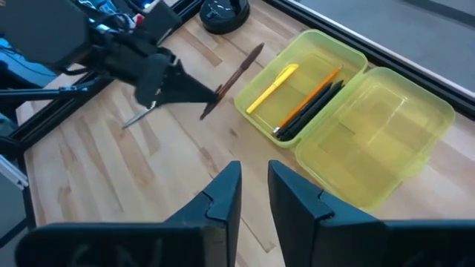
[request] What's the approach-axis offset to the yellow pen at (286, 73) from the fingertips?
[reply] Around 38.5cm forward.
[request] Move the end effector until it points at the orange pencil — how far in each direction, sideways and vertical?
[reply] Adjust 17.2cm right and 0.4cm up.
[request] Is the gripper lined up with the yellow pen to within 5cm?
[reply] No.
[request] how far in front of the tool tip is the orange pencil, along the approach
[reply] Still 35.9cm.
